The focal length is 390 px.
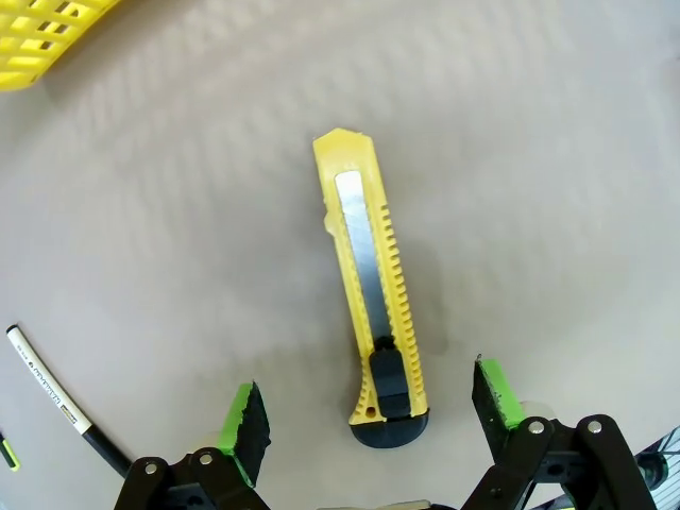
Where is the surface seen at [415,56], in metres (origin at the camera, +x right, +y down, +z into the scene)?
(0.030, -0.078, 0.133)

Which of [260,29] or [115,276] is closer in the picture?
[260,29]

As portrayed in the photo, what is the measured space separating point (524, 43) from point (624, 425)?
213 millimetres

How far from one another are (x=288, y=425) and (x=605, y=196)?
7.31 inches

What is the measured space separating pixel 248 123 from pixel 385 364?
0.112 meters

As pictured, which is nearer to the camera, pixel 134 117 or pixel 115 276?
pixel 134 117

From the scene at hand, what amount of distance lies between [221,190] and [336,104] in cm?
5.9

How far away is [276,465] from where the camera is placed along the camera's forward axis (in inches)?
7.50

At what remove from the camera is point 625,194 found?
13.7cm

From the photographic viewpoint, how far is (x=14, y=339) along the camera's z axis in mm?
187

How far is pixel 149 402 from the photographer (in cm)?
18.8

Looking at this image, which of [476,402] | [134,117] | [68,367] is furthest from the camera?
[68,367]

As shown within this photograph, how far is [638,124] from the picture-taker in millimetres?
128

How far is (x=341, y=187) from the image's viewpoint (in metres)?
0.142

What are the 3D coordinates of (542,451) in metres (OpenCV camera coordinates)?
(0.049, 0.046, 0.076)

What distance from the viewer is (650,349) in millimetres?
154

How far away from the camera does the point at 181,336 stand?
17.4 centimetres

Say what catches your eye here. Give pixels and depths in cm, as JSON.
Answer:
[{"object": "yellow-and-black utility knife", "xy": [367, 276], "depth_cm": 14.9}]
